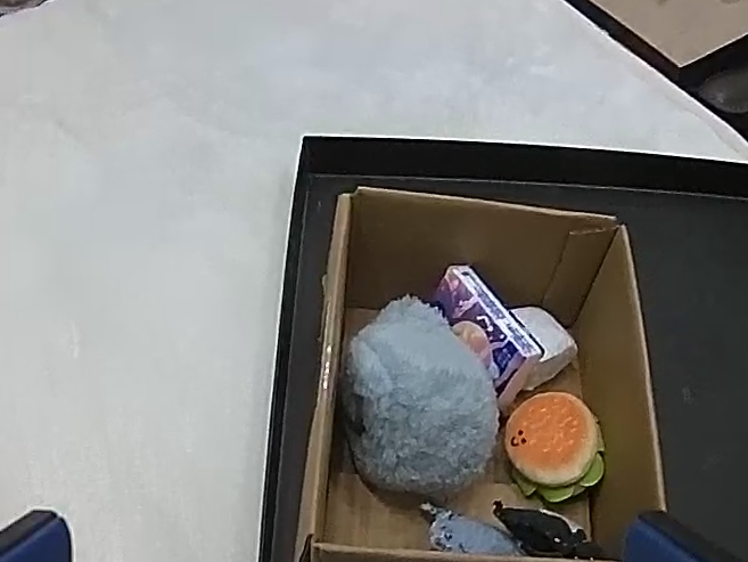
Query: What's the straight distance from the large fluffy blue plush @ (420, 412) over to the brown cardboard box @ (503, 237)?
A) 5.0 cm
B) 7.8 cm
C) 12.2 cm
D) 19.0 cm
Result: C) 12.2 cm
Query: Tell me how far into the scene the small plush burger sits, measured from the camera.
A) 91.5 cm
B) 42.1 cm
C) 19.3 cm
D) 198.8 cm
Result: B) 42.1 cm
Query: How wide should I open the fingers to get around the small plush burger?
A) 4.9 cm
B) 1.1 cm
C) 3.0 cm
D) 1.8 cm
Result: A) 4.9 cm
